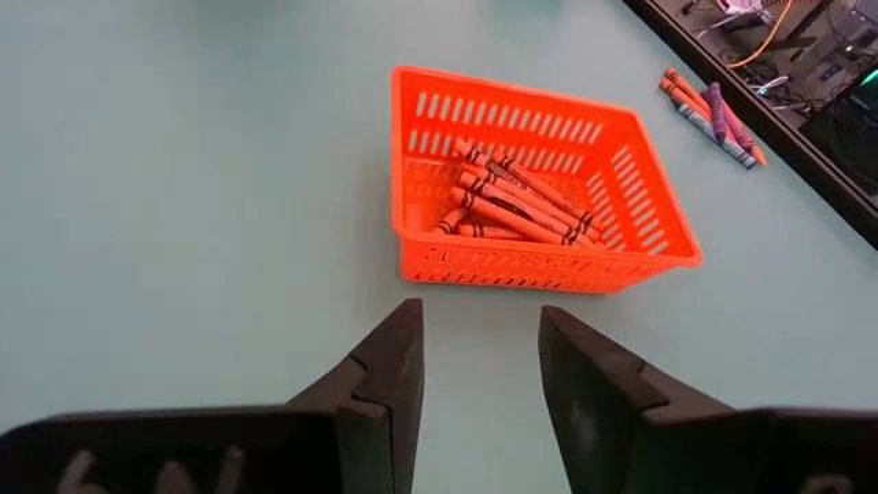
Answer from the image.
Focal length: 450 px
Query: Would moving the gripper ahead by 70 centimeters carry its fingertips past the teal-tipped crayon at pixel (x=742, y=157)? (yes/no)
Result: Yes.
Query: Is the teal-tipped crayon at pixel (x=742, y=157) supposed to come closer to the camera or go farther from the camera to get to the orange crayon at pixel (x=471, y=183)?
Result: Closer.
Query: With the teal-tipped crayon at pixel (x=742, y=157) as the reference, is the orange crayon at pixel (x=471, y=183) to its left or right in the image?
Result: Left.
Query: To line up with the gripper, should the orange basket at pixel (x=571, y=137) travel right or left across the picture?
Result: Left.
